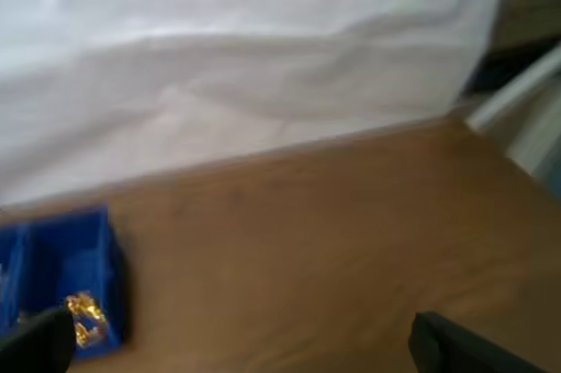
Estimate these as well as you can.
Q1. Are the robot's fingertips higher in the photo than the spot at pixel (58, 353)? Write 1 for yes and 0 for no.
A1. 1.

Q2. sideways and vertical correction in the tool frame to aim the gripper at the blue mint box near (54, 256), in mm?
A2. Move the gripper 251 mm to the left and 206 mm down.

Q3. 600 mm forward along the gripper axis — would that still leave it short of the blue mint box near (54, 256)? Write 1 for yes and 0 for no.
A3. 0

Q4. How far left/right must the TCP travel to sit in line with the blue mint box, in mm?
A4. Around 251 mm to the left.

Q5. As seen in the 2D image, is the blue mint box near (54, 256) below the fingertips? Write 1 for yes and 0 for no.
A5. 0.

